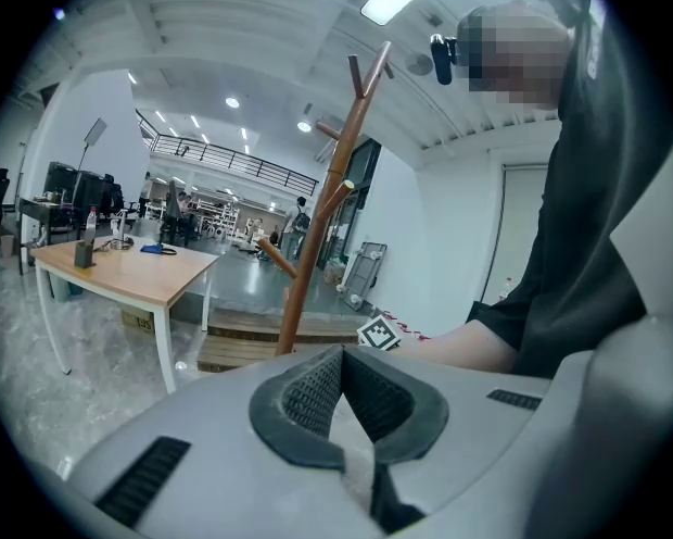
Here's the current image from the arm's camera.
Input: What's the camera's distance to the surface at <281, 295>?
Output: ~2.19 m
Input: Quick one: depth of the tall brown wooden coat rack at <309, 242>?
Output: ~0.28 m
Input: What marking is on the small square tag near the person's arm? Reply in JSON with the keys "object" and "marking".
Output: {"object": "small square tag", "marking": "black and white blocky fiducial-style pattern"}
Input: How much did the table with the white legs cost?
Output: I can't tell the table's price from this photo.
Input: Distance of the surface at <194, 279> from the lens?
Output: ~0.74 m
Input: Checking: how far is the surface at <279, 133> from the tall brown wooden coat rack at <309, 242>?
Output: ~6.06 m
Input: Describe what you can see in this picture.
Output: Beyond my gripper there is a brown wooden coat rack, a person in dark clothing on the right, a light wooden table on the left, and a large bright workspace with people and equipment in the background.
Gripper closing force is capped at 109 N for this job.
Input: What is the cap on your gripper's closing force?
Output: 109 N
